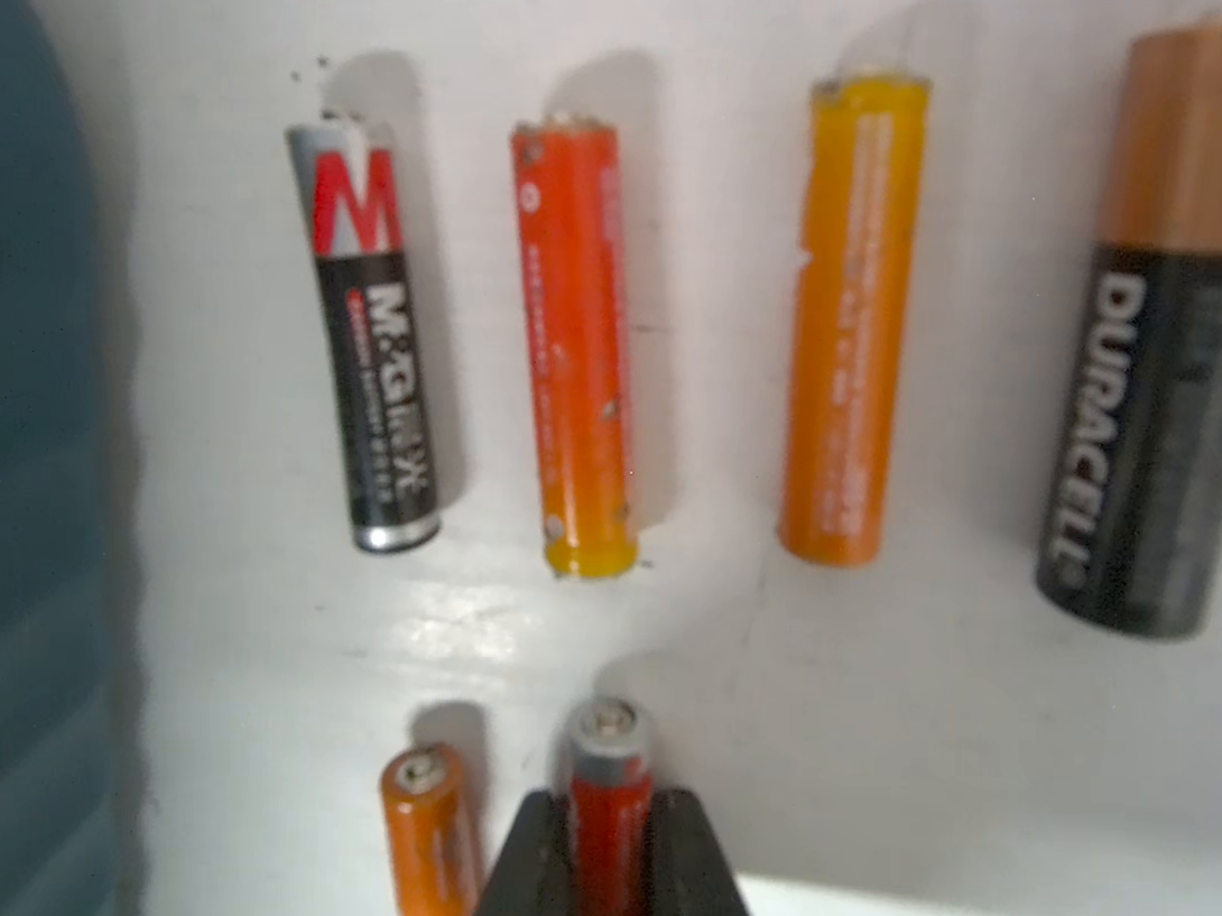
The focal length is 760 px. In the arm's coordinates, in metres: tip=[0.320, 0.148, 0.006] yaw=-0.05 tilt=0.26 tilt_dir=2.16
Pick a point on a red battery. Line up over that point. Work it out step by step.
Red battery: at (607, 889)
Spot straight below the gripper: (589, 837)
Gap right in the picture: about 0.003 m
Gap up in the picture: about 0.001 m
Picture right, in the arm's axes = (cos(yaw), sin(yaw)) = (cos(-0.05), sin(-0.05)) = (0.999, -0.050)
Picture up, in the arm's axes = (-sin(yaw), cos(yaw)) = (0.050, 0.999)
Move = gap right * picture right + gap up * picture up = 0.003 * (0.999, -0.050) + 0.001 * (0.050, 0.999) = (0.003, 0.001) m
Target = tip + move = (0.320, 0.148) + (0.003, 0.001) = (0.323, 0.149) m
Length of the move = sqrt(0.003^2 + 0.001^2) = 0.003 m
Already lined up (within 0.02 m)? 0.003 < 0.02, so yes
